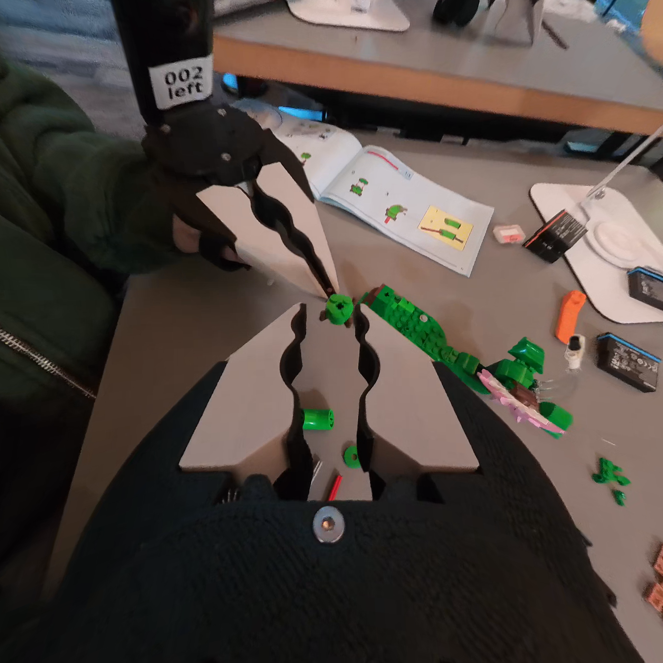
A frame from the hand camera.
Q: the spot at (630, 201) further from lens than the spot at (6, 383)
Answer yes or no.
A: Yes.
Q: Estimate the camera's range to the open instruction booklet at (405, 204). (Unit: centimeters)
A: The camera's distance to the open instruction booklet at (405, 204) comes out to 34.6 cm.
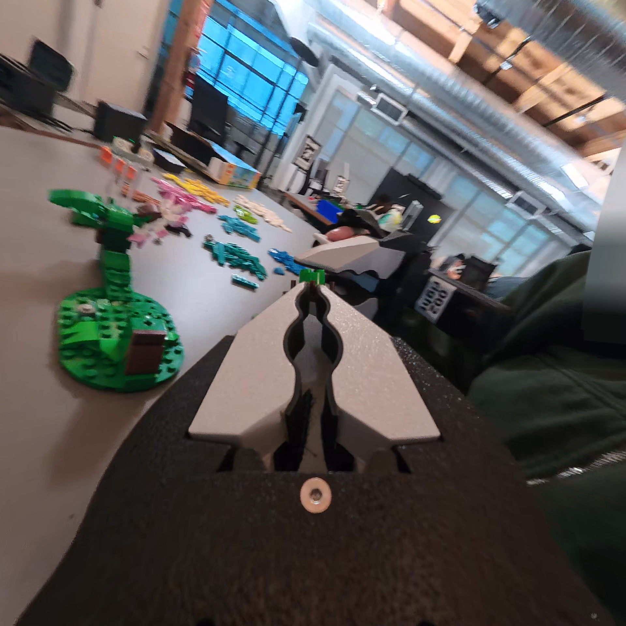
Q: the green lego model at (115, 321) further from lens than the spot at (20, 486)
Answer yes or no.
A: Yes.
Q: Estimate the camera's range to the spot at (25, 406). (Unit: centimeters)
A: The camera's distance to the spot at (25, 406) comes out to 11.8 cm.
